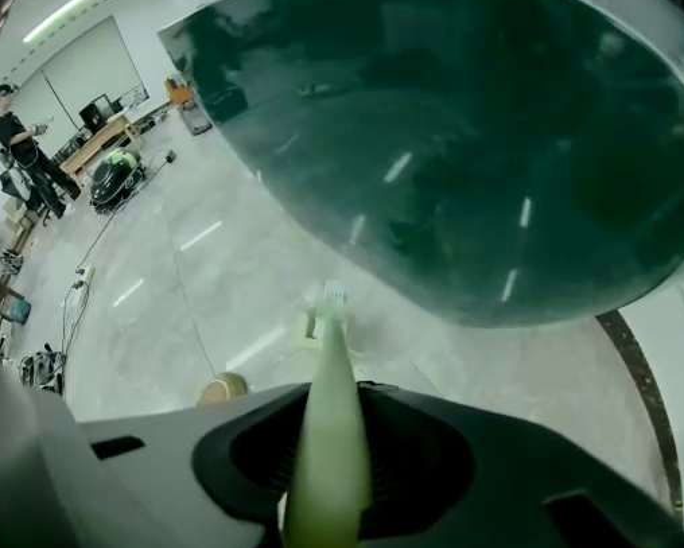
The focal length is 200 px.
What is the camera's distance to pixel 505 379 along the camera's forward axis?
0.38 metres

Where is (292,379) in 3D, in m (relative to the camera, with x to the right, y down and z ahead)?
(-0.110, 0.236, 0.415)

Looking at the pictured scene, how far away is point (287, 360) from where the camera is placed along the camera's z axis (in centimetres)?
43.7

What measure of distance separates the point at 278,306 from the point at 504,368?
0.59m

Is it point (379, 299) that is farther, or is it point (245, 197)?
point (245, 197)

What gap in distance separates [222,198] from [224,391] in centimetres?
73.2

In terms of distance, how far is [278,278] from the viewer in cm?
54.4

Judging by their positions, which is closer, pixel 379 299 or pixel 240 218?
pixel 379 299

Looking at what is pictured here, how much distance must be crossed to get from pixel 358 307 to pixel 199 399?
0.42 metres

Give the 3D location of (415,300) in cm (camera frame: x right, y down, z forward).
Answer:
(18.0, 6.5, 48.0)

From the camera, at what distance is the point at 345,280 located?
531 mm

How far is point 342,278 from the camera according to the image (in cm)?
53.5

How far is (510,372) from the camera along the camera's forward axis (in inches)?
15.13

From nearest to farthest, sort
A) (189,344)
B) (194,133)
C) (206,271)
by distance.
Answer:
(189,344), (206,271), (194,133)

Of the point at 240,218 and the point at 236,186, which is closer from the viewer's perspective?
the point at 240,218

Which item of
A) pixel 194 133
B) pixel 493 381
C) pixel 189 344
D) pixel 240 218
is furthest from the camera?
pixel 194 133

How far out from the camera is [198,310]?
1.654ft

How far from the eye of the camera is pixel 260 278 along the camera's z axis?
1.794ft

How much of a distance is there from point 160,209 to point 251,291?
2.527 ft

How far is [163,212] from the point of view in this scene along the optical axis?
2.470 feet

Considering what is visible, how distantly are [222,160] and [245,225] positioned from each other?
1.970ft

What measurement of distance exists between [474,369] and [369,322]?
0.28m

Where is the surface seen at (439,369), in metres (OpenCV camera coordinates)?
(0.222, 0.215, 0.408)
